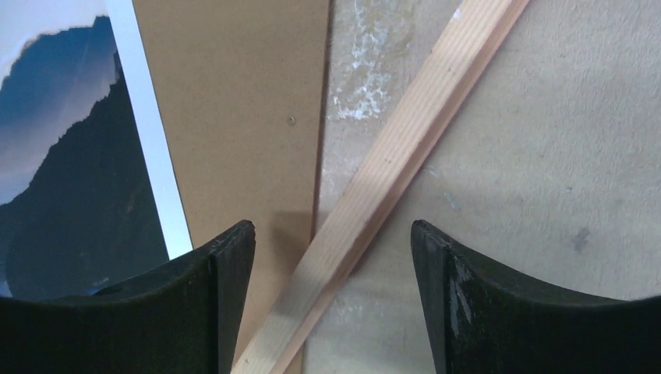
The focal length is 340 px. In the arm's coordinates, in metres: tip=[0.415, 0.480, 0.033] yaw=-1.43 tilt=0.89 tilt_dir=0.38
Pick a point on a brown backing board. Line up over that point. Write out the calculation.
Brown backing board: at (235, 51)
Going straight down, the gripper lands at: (333, 227)
Gap right in the picture ≈ -0.050 m
Gap up in the picture ≈ 0.083 m
Picture right, in the arm's axes = (cos(yaw), sin(yaw)) = (cos(-1.43), sin(-1.43)) = (0.140, -0.990)
Picture up, in the arm's axes = (-sin(yaw), cos(yaw)) = (0.990, 0.140)
Move = gap right * picture right + gap up * picture up = -0.050 * (0.140, -0.990) + 0.083 * (0.990, 0.140) = (0.075, 0.061) m
Target = tip + move = (0.415, 0.480) + (0.075, 0.061) = (0.490, 0.541) m
Length of the move = sqrt(0.075^2 + 0.061^2) = 0.097 m
Lined up before the move (within 0.02 m)? 0.097 >= 0.02, so no
